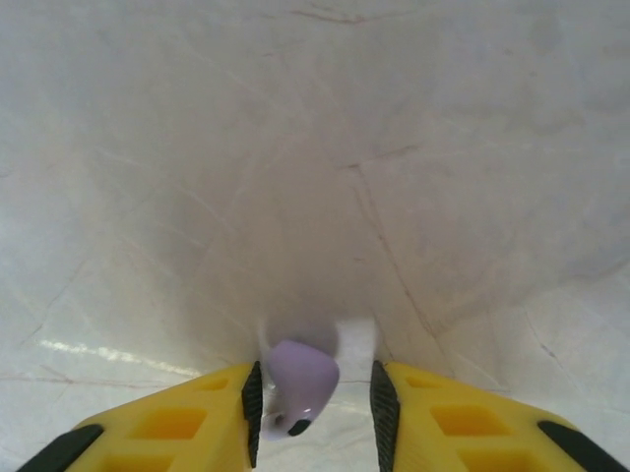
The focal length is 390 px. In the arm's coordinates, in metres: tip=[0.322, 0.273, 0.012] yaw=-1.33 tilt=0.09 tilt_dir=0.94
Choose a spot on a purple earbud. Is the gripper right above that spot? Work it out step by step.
Purple earbud: pixel (302, 373)
Where the gripper would land: (316, 383)
Offset right in the image ≈ -0.003 m
Offset up in the image ≈ 0.006 m
Image right, in the arm's axes = (cos(yaw), sin(yaw)) = (cos(-1.33), sin(-1.33)) = (0.238, -0.971)
Image up, in the arm's axes = (-sin(yaw), cos(yaw)) = (0.971, 0.238)
Move = offset right * image right + offset up * image up = -0.003 * (0.238, -0.971) + 0.006 * (0.971, 0.238) = (0.005, 0.004) m
New position = tip + move = (0.322, 0.273) + (0.005, 0.004) = (0.327, 0.277) m
Distance to move = sqrt(0.005^2 + 0.004^2) = 0.006 m
Lined up (within 0.02 m)? 0.006 < 0.02, so yes
